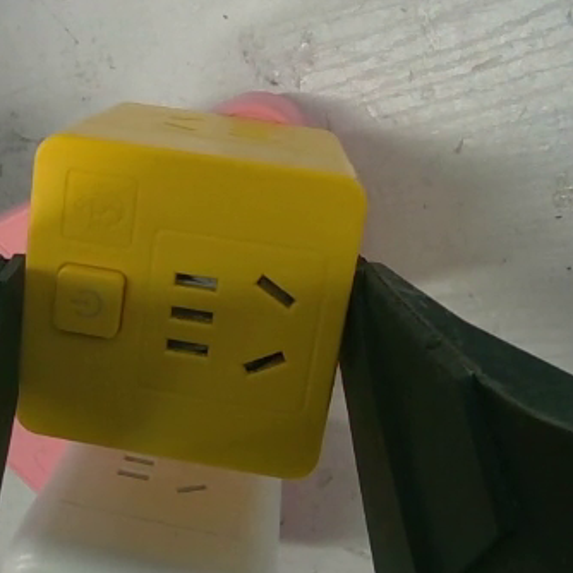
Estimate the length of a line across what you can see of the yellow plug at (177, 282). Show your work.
Real size: about 5.7 cm
Edge pixels: (26, 257), (346, 311)
Apparent size = sqrt((346 - 26)^2 + (311 - 257)^2) = 325 px
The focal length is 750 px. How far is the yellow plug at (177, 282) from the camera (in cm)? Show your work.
Distance = focal length * real size / apparent size = 750 * 5.7 / 325 = 13.2 cm
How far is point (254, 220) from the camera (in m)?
0.13
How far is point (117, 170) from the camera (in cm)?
12.9
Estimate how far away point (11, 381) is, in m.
0.13
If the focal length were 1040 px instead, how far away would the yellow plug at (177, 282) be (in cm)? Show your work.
Distance = focal length * real size / apparent size = 1040 * 5.7 / 325 = 18.2 cm
